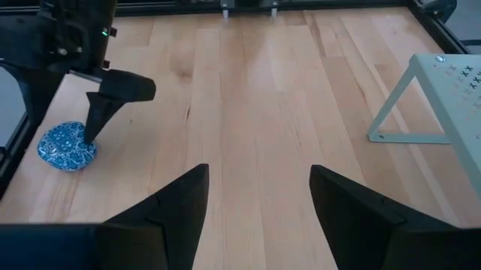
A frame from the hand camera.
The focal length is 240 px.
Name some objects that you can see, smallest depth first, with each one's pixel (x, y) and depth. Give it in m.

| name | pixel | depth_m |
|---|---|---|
| blue speckled ball | [63, 147] | 0.302 |
| light green metal stand | [374, 135] | 0.354 |

